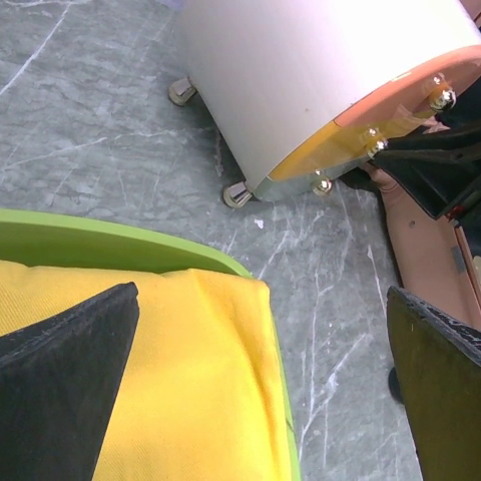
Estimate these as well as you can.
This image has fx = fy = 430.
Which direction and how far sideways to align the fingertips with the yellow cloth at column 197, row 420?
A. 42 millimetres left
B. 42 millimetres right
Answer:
A
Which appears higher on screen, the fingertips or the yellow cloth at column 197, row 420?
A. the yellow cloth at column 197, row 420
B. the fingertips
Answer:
B
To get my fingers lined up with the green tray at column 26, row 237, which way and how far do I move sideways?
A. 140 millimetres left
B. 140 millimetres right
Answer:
A
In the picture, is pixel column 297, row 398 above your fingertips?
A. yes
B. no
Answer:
B
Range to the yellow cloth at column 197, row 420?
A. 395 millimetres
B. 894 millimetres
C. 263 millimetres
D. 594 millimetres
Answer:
C
